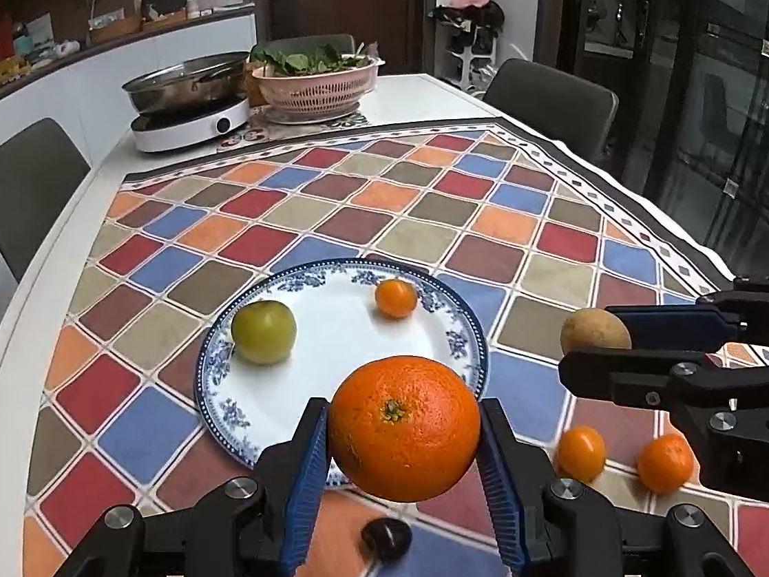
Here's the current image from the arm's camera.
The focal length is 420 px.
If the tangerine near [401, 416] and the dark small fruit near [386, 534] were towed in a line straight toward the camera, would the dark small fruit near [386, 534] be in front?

No.

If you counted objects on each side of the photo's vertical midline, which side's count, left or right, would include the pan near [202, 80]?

Left.

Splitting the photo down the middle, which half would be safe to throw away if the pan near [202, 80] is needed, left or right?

Right.

